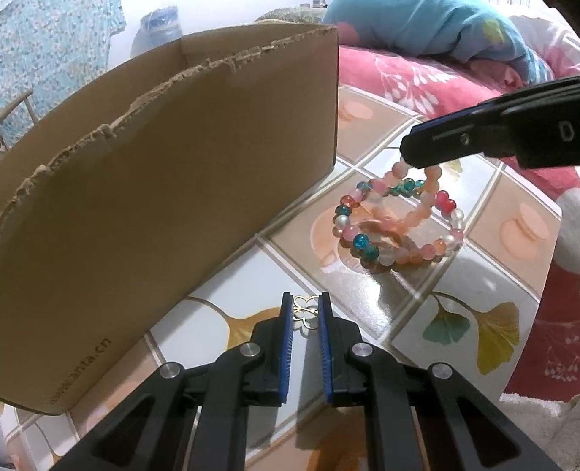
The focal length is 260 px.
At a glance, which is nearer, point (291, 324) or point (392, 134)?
point (291, 324)

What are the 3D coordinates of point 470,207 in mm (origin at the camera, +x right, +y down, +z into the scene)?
(131, -21, 155)

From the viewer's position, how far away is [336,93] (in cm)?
14.0

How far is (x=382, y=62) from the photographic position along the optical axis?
0.295m

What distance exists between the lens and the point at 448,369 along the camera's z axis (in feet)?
0.202

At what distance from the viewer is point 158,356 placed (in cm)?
11.9

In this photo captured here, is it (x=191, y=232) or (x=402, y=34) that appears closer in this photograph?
(x=191, y=232)

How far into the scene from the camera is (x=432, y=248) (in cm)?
13.7

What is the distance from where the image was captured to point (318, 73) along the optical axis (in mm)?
119

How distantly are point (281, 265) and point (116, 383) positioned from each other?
0.127 metres

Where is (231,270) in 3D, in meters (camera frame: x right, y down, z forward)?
(-0.034, 0.021, 0.149)

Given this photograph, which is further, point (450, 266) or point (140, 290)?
point (450, 266)

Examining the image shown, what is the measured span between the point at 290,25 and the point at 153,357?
0.713 feet

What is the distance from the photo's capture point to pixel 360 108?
0.234 metres

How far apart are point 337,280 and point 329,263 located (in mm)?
11

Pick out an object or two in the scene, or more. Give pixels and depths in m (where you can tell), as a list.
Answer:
- bead bracelets (393, 222)
- small gold clover charm (304, 317): 0.127 m

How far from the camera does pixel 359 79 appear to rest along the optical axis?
0.986 feet

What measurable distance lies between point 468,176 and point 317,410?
0.197 metres
